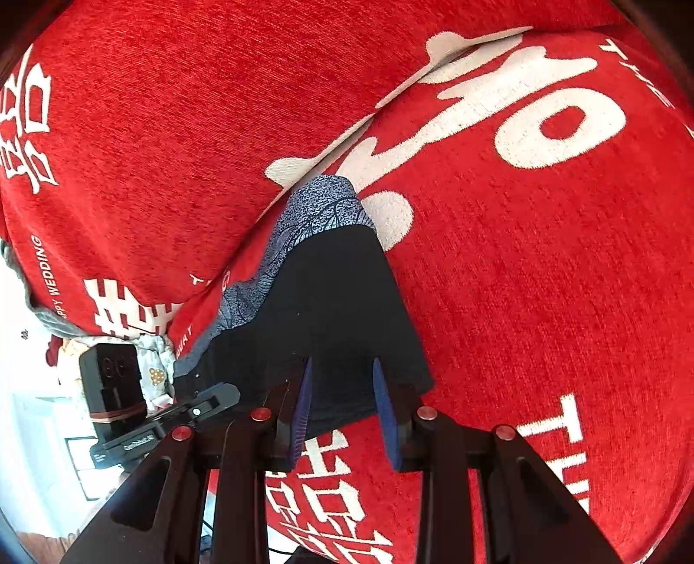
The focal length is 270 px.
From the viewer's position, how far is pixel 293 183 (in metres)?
0.285

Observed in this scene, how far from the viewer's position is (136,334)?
59.2 cm

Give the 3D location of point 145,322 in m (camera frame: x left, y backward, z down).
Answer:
(0.524, -0.561, 0.070)

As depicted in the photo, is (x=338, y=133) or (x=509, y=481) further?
(x=338, y=133)

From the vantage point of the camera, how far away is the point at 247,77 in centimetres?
15.8

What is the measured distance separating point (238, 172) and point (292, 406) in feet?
0.836

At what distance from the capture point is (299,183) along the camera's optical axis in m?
0.289

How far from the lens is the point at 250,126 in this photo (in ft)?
0.666

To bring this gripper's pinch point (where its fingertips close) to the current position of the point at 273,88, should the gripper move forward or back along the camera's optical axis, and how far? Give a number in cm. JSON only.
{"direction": "forward", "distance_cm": 4.4}

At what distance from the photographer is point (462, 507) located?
0.042m

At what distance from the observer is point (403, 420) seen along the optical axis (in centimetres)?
7.7

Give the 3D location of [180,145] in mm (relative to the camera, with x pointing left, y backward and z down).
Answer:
(165, -199, -151)

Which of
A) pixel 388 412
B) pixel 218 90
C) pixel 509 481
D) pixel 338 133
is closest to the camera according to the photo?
pixel 509 481

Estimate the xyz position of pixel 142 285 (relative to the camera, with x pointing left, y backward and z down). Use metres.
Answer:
(0.395, -0.414, -0.019)

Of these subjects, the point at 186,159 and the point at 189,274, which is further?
the point at 189,274

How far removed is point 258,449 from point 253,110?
0.252 m

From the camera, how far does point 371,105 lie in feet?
0.675

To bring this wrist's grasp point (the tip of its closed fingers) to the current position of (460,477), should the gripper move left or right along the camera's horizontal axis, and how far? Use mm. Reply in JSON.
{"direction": "right", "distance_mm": 28}

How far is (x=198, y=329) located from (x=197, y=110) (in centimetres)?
44.2

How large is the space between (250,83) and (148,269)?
0.361 metres

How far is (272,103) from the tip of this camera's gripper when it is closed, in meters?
0.225

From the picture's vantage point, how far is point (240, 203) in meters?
0.290

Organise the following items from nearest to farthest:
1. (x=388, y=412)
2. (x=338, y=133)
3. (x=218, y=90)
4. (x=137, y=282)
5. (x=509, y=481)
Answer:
(x=509, y=481) → (x=388, y=412) → (x=218, y=90) → (x=338, y=133) → (x=137, y=282)

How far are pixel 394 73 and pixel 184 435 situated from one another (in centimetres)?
28.3

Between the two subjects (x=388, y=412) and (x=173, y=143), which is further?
(x=173, y=143)

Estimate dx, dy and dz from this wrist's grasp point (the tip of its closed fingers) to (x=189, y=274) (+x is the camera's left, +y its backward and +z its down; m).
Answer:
(0.271, -0.281, -0.072)

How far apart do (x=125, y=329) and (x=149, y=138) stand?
621mm
